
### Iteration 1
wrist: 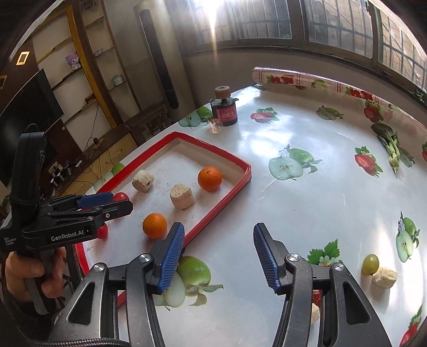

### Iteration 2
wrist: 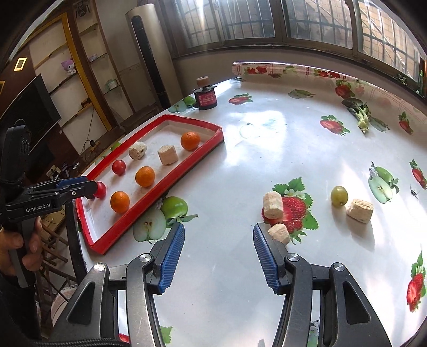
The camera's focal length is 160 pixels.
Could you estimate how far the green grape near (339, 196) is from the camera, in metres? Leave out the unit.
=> 0.165
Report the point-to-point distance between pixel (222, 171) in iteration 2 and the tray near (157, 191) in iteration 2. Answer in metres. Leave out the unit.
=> 0.104
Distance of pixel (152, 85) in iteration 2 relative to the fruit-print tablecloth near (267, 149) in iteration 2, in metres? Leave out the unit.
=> 1.985
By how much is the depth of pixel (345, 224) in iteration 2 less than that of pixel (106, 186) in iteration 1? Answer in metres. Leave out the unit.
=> 0.115
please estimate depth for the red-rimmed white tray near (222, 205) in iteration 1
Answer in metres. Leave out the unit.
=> 0.211
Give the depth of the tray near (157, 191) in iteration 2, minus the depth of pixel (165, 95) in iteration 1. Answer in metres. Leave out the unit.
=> -1.456
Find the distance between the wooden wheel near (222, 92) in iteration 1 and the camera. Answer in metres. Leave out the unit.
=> 0.315
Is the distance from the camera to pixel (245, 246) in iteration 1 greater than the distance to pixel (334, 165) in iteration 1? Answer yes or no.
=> No.
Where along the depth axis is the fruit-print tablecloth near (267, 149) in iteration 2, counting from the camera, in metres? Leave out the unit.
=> 0.270
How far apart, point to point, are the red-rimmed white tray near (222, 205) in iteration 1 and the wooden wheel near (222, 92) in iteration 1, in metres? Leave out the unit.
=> 0.247
